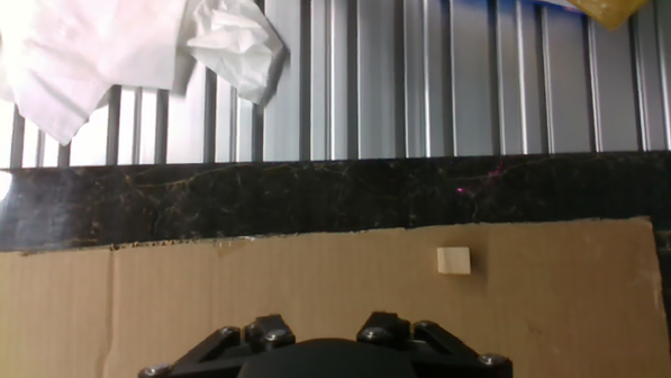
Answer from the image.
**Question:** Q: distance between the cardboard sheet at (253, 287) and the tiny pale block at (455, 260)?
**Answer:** Around 158 millimeters.

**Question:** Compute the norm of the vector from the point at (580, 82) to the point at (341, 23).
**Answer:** Around 208 millimeters.

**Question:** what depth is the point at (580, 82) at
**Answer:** Around 427 millimeters.

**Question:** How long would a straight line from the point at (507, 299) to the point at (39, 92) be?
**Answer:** Around 413 millimeters.

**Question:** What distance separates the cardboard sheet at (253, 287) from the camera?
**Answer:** Around 400 millimeters.

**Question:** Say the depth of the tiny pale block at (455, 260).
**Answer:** Around 382 millimeters.

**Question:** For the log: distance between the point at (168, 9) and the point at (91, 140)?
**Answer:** Around 126 millimeters.

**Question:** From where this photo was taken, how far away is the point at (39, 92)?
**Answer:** Around 419 millimeters.

